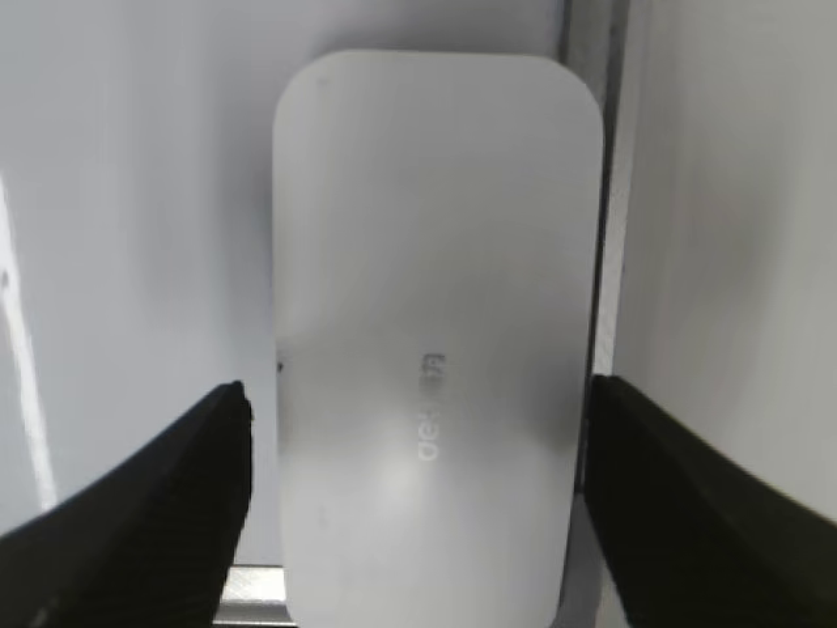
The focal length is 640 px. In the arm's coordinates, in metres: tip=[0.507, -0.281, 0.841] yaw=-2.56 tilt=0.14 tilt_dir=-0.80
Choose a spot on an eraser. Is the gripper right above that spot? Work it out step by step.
Eraser: at (432, 261)
Where the gripper would land: (415, 396)
Error right in the picture ≈ 0.003 m
Error up in the picture ≈ 0.028 m
Picture right, in the arm's axes = (cos(yaw), sin(yaw)) = (cos(-2.56), sin(-2.56)) = (-0.836, -0.549)
Picture up, in the arm's axes = (-sin(yaw), cos(yaw)) = (0.549, -0.836)
Move = error right · picture right + error up · picture up = 0.003 · (-0.836, -0.549) + 0.028 · (0.549, -0.836) = (0.013, -0.025) m
Target = tip + move = (0.507, -0.281) + (0.013, -0.025) = (0.520, -0.306) m
Distance to move = √(0.013² + (-0.025)²) = 0.028 m
Lined up (within 0.02 m)? 0.028 ≥ 0.02, so no
